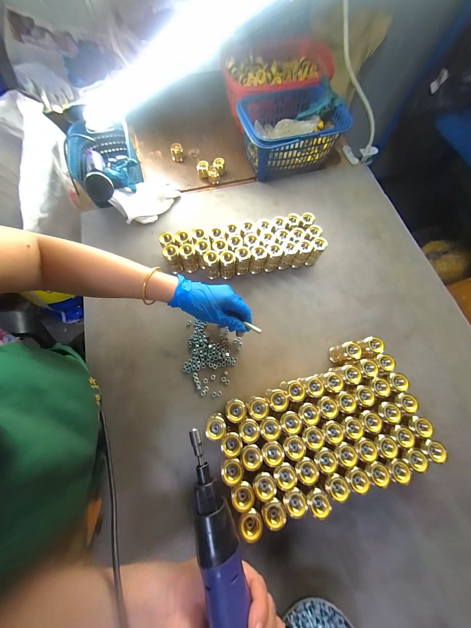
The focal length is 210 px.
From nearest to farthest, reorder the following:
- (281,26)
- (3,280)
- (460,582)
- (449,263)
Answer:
(3,280), (460,582), (281,26), (449,263)

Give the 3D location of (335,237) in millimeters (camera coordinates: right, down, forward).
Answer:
(242, -184, 496)

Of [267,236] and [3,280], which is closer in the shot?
[3,280]

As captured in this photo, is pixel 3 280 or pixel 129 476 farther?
pixel 129 476

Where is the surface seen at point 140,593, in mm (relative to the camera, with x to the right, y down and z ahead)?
(-88, 260, 191)

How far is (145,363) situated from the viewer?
1.295ft

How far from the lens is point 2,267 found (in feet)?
0.788

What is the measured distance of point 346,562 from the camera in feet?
0.994

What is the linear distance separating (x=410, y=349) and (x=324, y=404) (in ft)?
0.772

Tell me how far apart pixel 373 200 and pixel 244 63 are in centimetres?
49.9

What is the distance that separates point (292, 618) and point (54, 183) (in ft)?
2.903

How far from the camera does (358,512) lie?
0.325 m

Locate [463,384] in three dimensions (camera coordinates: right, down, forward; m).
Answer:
(0.433, 0.135, 0.391)

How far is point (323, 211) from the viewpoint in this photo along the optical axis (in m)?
0.520

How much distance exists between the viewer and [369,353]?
0.363 m

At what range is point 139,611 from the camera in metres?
0.183

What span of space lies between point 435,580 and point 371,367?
0.309 meters

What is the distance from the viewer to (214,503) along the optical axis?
19.3 centimetres

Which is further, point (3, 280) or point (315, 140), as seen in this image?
point (315, 140)

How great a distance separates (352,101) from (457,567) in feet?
4.250

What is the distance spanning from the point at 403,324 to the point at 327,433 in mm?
282

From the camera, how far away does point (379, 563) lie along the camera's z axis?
0.305m

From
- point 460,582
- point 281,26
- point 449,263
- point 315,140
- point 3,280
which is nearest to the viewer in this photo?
point 3,280
